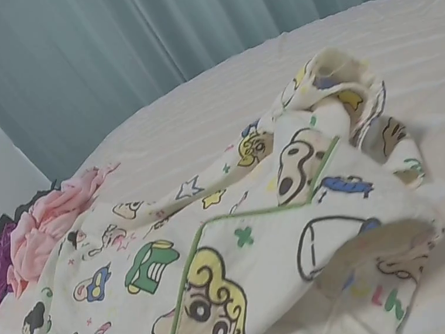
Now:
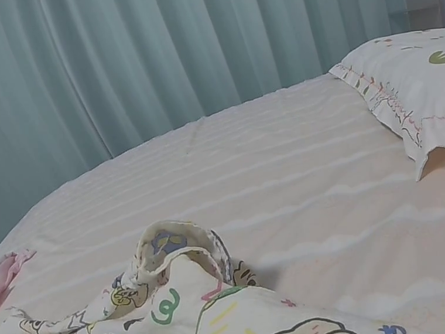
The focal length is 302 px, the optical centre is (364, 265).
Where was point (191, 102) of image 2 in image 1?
[266, 24]
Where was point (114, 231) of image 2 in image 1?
[212, 126]
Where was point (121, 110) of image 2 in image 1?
[194, 36]
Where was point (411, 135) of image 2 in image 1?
out of view
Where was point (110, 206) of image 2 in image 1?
[200, 111]
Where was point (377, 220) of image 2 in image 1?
out of view
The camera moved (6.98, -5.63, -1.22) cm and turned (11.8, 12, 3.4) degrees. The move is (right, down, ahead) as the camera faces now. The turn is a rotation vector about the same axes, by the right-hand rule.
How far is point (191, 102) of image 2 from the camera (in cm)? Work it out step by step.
Match in image 1: (266, 24)
Lens distortion: too large to triangulate
Depth by eye ≈ 116.7 cm
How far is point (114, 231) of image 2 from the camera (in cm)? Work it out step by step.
Match in image 1: (212, 126)
Lens distortion: too large to triangulate
Depth by eye ≈ 38.3 cm
